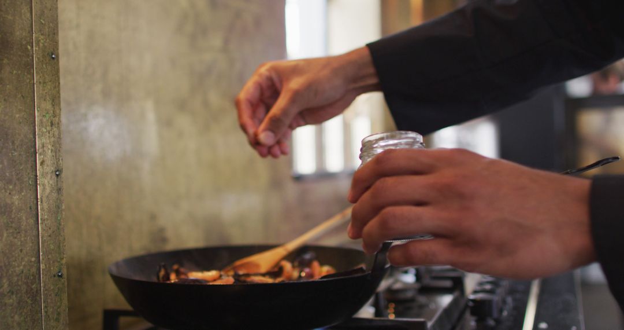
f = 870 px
closest to lens, the wooden spoon or the spot at (29, 137)	The spot at (29, 137).
the glass jar located at (392, 143) depth (from camera)	66 centimetres.
range to the spot at (221, 43)	118 centimetres.
the spot at (35, 43) camera range	68 centimetres.
spatial distance the glass jar located at (392, 143) to the wooden spoon located at (285, 249)	33 centimetres.
the spot at (221, 43) / the spot at (35, 43) distance	51 centimetres.
